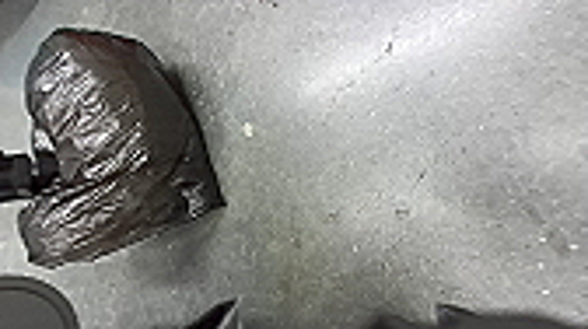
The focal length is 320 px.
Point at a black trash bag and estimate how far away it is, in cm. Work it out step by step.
Location: (134, 187)
Edges: (59, 30), (130, 242)
Size in the image = √((130 - 59)² + (242 - 30)²) = 224 px
Real size ≈ 29.0 cm
Distance = focal length · real size / size in the image = 320 · 29.0 / 224 = 41.4 cm
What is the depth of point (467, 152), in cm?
30.5
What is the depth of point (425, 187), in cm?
32.6
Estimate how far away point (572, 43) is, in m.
0.263
